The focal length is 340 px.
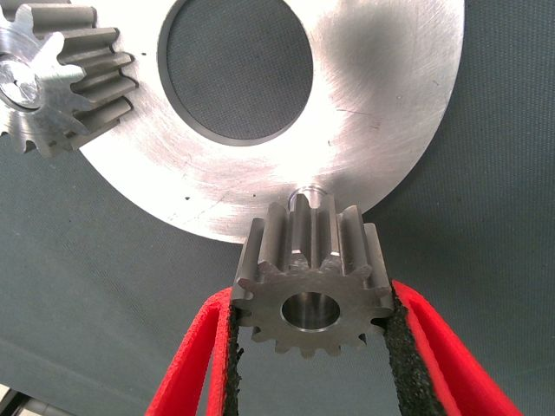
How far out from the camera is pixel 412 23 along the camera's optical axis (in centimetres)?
9.7

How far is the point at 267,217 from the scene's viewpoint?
0.090m

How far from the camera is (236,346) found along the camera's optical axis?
0.247 feet

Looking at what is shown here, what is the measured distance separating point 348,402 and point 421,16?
0.687 feet

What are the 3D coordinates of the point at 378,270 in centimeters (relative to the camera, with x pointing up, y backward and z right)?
(-1.4, -8.1, 2.4)

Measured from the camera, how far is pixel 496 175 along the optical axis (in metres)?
0.124

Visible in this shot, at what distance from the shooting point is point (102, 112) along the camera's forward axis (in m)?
0.103

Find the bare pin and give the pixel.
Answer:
(310, 191)

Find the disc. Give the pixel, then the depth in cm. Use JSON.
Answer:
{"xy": [381, 104], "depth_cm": 11.0}

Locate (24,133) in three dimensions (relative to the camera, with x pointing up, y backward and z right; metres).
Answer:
(0.024, -0.097, -0.075)

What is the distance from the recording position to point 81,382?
0.233 meters

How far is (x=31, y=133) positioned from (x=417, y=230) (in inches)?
5.53

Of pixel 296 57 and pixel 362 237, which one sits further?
pixel 296 57

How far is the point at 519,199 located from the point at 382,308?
0.087m

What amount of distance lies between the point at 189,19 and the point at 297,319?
10.0cm

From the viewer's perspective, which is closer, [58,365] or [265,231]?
[265,231]

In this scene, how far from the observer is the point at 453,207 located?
0.132m

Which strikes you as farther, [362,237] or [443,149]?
[443,149]

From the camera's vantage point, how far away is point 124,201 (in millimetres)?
149

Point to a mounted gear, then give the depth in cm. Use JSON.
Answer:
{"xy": [52, 78], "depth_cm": 8.9}
